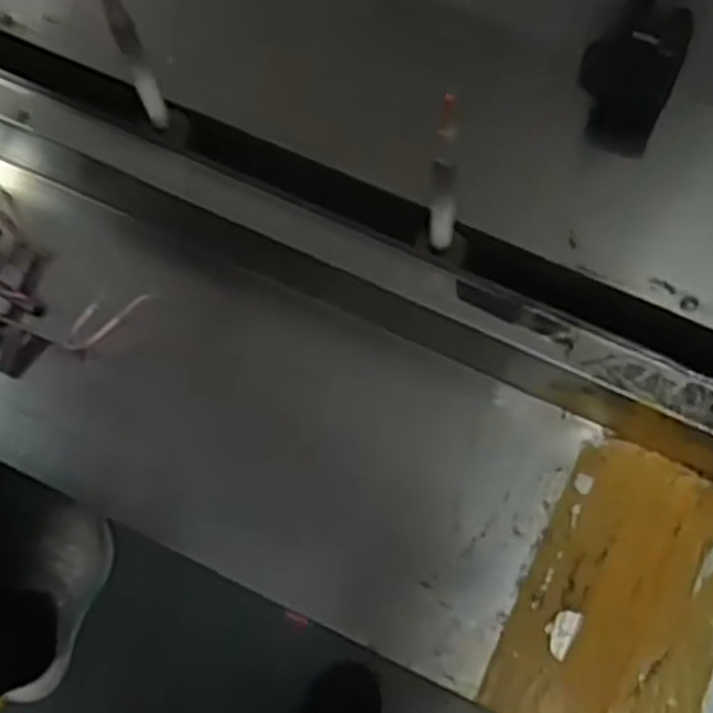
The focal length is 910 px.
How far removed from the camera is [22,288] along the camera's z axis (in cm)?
81.3

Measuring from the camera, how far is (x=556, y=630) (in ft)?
2.231

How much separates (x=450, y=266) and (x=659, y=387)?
0.189 meters

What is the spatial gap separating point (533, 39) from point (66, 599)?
1027mm

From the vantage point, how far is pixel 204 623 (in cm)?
115.6

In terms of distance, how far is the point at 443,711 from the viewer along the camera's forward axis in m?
1.365

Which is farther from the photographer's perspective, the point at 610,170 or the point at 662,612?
the point at 610,170

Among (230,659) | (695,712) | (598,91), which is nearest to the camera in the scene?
(695,712)

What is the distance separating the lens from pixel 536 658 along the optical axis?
672 mm

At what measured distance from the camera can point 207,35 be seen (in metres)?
0.836

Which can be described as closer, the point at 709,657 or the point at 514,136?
the point at 709,657

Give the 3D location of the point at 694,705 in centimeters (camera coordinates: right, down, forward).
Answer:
(25.3, 26.2, 66.0)

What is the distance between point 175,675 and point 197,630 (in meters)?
0.062

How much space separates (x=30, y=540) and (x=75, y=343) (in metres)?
0.603

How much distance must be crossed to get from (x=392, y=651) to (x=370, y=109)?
0.493 meters

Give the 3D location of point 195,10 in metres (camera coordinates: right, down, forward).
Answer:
(-0.142, -0.307, 0.827)

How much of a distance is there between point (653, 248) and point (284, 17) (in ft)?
1.285

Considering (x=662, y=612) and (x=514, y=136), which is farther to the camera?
(x=514, y=136)

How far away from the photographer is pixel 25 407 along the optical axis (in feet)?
2.611

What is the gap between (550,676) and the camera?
2.186 feet

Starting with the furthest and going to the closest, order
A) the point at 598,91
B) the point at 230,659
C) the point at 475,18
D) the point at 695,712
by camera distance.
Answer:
1. the point at 230,659
2. the point at 475,18
3. the point at 598,91
4. the point at 695,712

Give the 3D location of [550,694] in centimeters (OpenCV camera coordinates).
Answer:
(14.4, 25.1, 66.1)

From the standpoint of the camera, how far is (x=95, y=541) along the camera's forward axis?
56.00 inches
